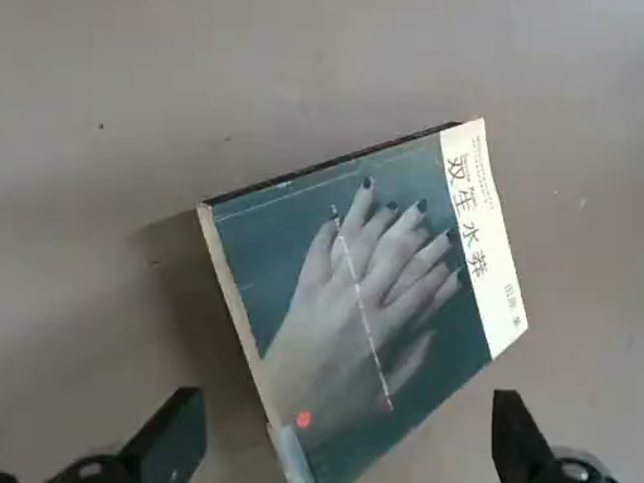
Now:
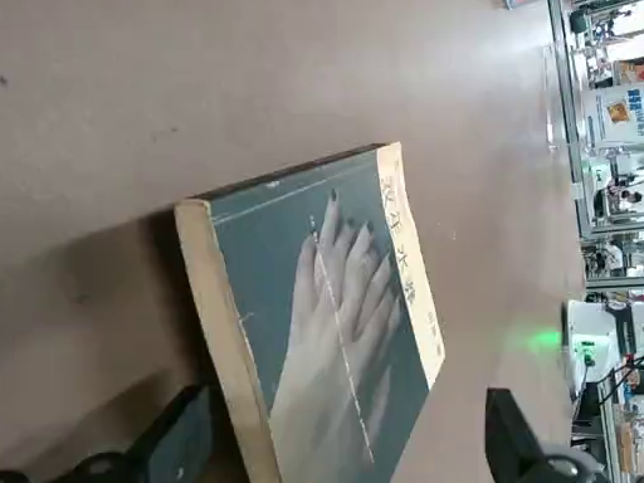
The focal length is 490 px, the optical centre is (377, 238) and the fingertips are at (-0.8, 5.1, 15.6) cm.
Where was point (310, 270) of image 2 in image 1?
[326, 249]
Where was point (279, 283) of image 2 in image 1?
[289, 260]
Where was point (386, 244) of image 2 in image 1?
[446, 221]
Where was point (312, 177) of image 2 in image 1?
[341, 171]
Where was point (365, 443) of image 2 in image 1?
[382, 392]
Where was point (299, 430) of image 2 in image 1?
[295, 374]
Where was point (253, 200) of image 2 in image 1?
[258, 200]
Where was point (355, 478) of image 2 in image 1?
[365, 417]
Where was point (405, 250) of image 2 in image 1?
[477, 225]
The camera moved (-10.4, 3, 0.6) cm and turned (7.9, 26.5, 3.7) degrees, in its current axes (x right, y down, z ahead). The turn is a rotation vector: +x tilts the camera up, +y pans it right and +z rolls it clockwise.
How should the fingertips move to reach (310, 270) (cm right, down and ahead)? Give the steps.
In image 1: (326, 249)
Lens distortion: small
Corrected for the turn = (326, 249) rotated by (-7.9, -26.5, -3.7) degrees = (66, 339)
Shift in x = 66 - 310 = -244 px
Pixels from centre = 66 - 377 = -311 px
Depth = (focal length * move right - pixels from centre * move ahead) / shift = (490 * (-10.4) - (-311) * 0.6) / (-244) = (-5096 - (-186.6)) / (-244) = -4909.4 / (-244) = 20.1 cm
Right of the camera = (x - centre x) * depth / focal length = (310 - 377) * 20.1 / 490 = -2.7 cm
Down from the camera = (y - centre y) * depth / focal length = (270 - 238) * 20.1 / 490 = 1.3 cm
From the fingertips = (right, down, depth) - fingertips = (-2.7, 1.3, 20.1) - (-0.8, 5.1, 15.6) = (-1.9, -3.8, 4.5) cm
If I closed now, would that point be between the fingertips? no
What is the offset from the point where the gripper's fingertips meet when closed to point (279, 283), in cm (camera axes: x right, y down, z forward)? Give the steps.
In image 1: (289, 260)
Lens distortion: small
Corrected for the turn = (289, 260) rotated by (-7.9, -26.5, -3.7) degrees = (12, 359)
Shift in x = 12 - 279 = -267 px
Pixels from centre = 12 - 377 = -365 px
Depth = (focal length * move right - pixels from centre * move ahead) / shift = (490 * (-10.4) - (-365) * 0.6) / (-267) = (-5096 - (-219)) / (-267) = -4877 / (-267) = 18.3 cm
Right of the camera = (x - centre x) * depth / focal length = (279 - 377) * 18.3 / 490 = -3.7 cm
Down from the camera = (y - centre y) * depth / focal length = (283 - 238) * 18.3 / 490 = 1.7 cm
From the fingertips = (right, down, depth) - fingertips = (-3.7, 1.7, 18.3) - (-0.8, 5.1, 15.6) = (-2.9, -3.4, 2.7) cm
If I closed now, would that point be between the fingertips? no
